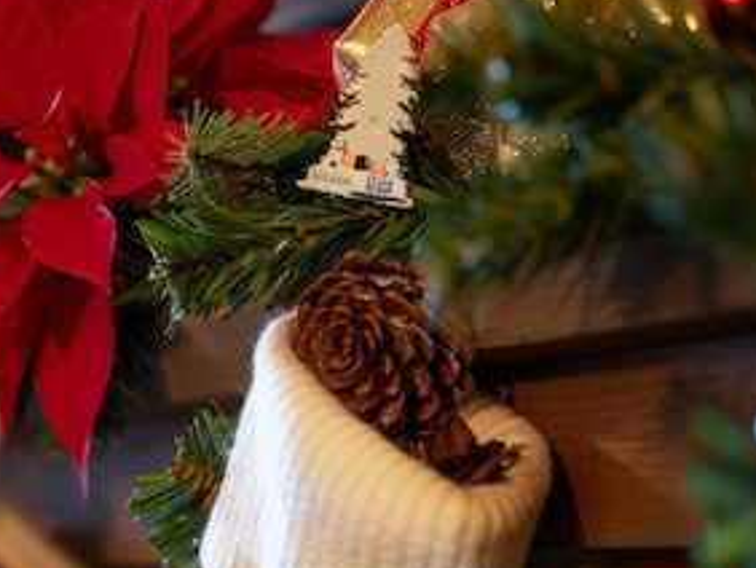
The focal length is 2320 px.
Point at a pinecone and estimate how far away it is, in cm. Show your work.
Location: (392, 365)
Opposite edges: (323, 277), (483, 478)
Apparent span = √((483 − 323)² + (478 − 277)²) = 257 px
Real span ≈ 11.4 cm
Depth = focal length × real span / apparent span = 2320 × 11.4 / 257 = 102.9 cm
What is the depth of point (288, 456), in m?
1.007
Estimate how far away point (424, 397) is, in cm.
102.6
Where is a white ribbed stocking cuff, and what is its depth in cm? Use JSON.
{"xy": [368, 542], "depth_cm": 98.8}
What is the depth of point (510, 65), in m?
0.906
